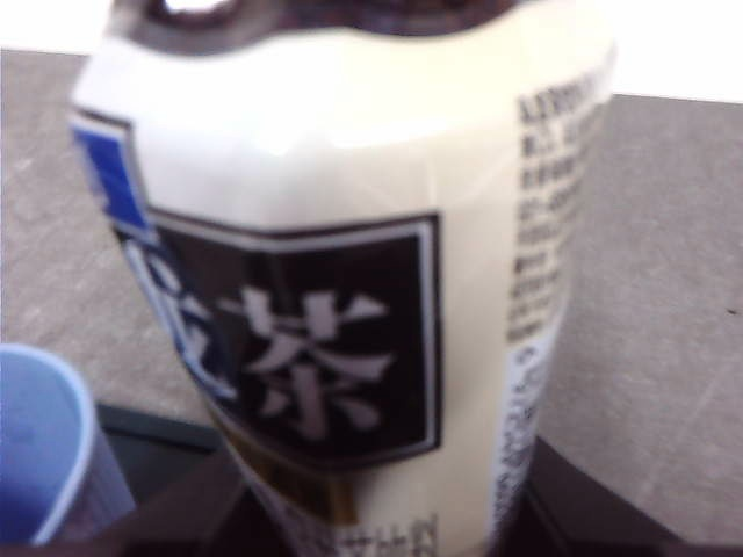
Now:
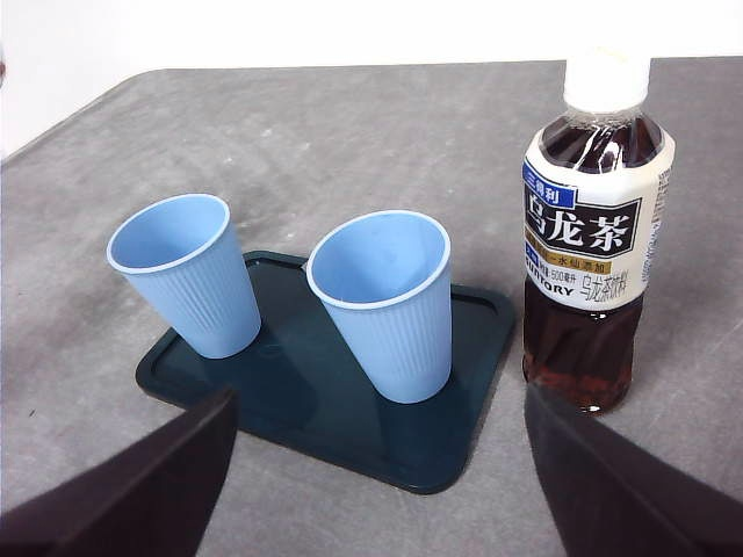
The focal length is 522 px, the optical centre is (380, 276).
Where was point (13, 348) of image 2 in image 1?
out of view
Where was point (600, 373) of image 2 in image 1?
out of view
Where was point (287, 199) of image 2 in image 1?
out of view
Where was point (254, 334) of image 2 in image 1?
out of view
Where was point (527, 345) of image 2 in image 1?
out of view
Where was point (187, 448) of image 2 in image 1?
on the gripper
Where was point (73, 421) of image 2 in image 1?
out of view
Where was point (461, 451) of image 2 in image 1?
out of view
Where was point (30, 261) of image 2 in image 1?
out of view
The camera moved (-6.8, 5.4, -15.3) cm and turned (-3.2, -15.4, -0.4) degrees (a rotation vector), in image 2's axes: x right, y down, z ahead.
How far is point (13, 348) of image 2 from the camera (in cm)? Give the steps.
Same point in image 1: out of view, so can't triangulate
Depth: about 47.0 cm
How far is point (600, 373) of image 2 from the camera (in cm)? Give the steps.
Same point in image 1: out of view, so can't triangulate
Depth: about 29.1 cm
